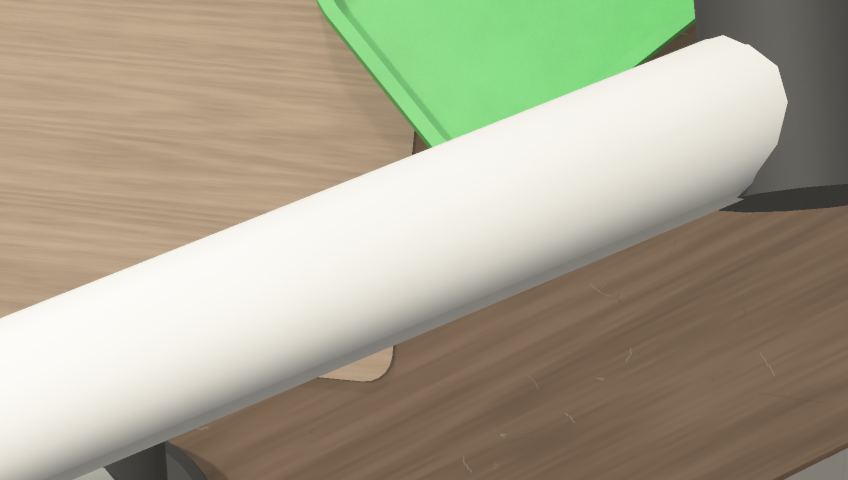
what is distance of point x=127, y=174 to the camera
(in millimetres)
About 1403 millimeters
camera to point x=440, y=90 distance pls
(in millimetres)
About 1403 millimeters
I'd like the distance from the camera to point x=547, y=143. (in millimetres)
About 1010 millimeters
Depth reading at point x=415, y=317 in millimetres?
About 994 millimeters
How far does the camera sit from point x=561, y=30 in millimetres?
About 1405 millimeters
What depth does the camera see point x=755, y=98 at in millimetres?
About 1031 millimeters
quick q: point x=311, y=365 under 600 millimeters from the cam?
No
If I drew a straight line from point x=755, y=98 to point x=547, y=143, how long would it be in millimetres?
About 65 millimeters
